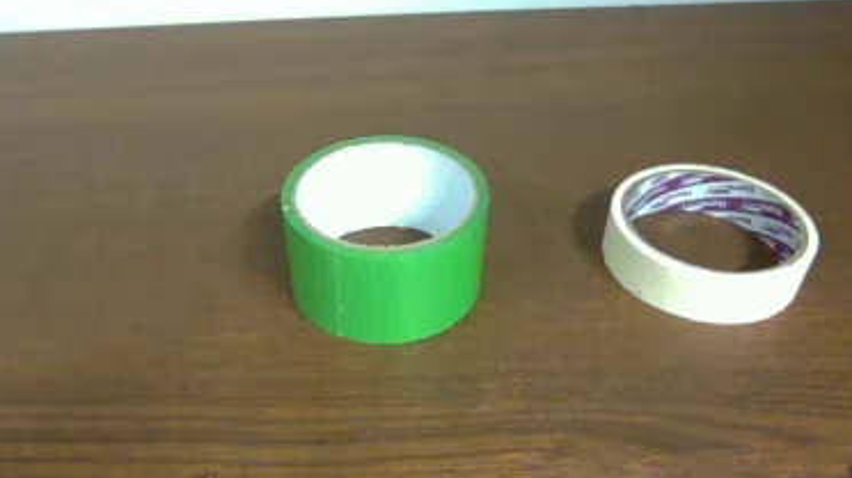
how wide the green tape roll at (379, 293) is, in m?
0.082m

